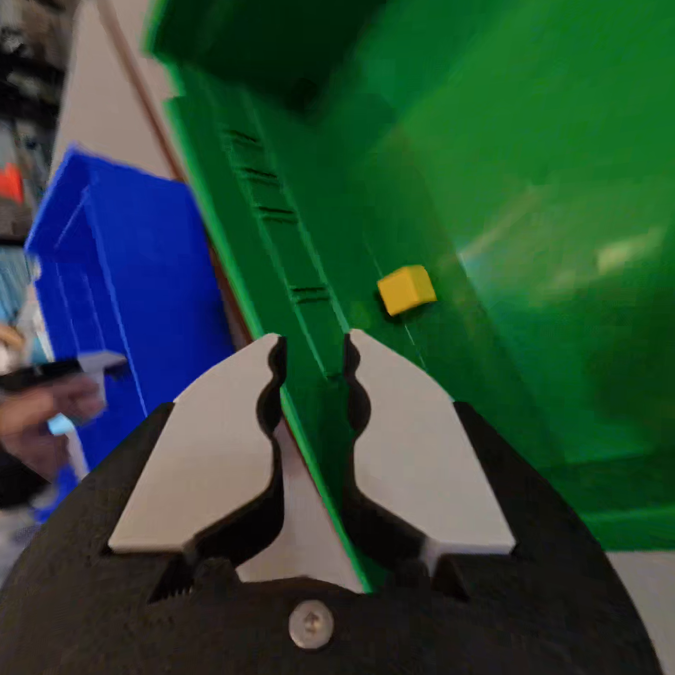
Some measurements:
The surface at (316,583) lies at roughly 13 in from the camera.
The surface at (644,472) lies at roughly 6 in from the camera.
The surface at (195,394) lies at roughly 4 in from the camera.
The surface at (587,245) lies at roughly 7 in from the camera.
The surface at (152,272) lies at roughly 12 in from the camera.
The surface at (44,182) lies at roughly 104 in from the camera.
